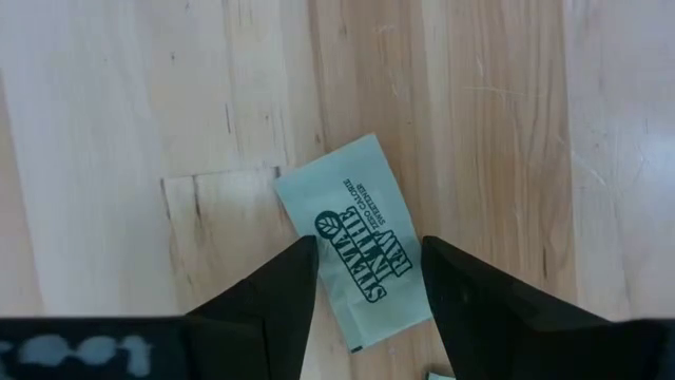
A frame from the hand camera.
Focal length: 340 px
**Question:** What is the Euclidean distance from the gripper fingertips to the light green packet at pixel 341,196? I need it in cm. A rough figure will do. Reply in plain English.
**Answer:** The gap between the jaw tips and the light green packet at pixel 341,196 is about 2 centimeters.

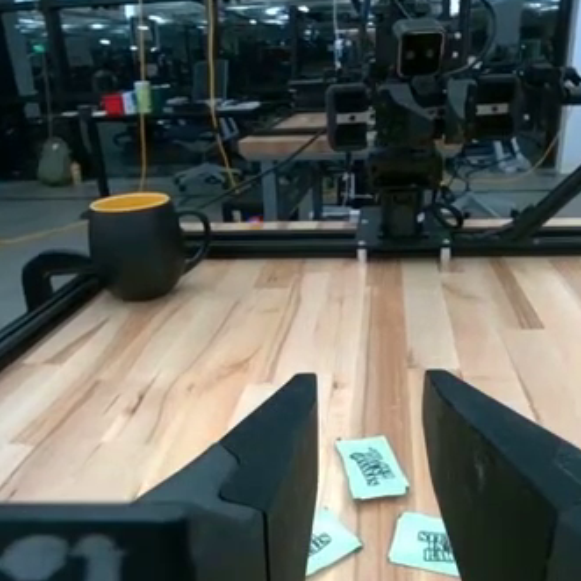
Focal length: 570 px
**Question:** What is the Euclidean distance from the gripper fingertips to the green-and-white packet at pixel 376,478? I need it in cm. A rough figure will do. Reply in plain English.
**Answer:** The gap between the jaw tips and the green-and-white packet at pixel 376,478 is about 26 centimeters.

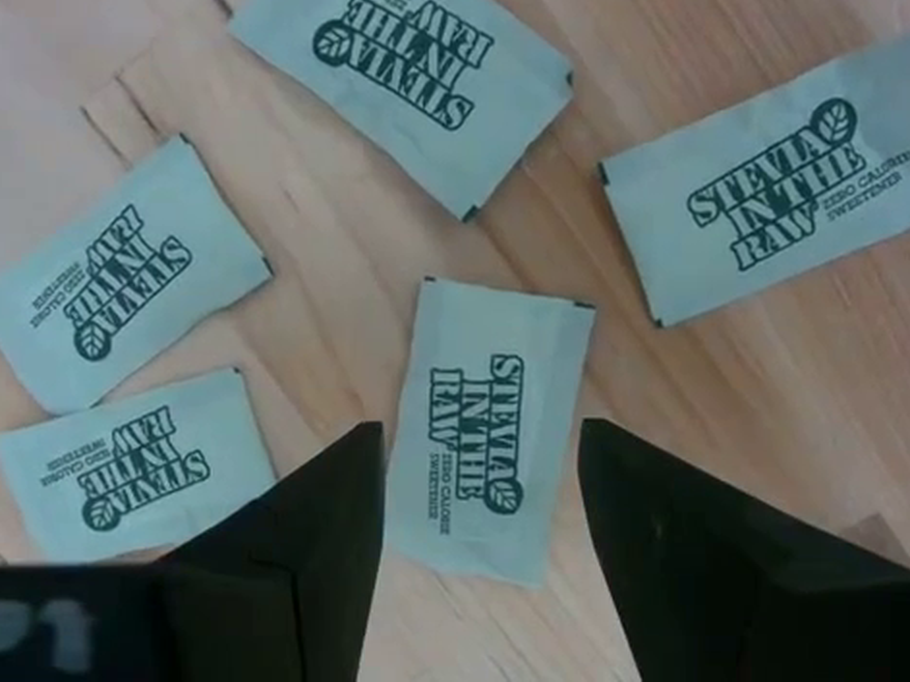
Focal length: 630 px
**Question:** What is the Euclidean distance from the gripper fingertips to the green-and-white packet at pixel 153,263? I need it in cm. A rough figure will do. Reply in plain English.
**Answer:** The gap between the jaw tips and the green-and-white packet at pixel 153,263 is about 8 centimeters.

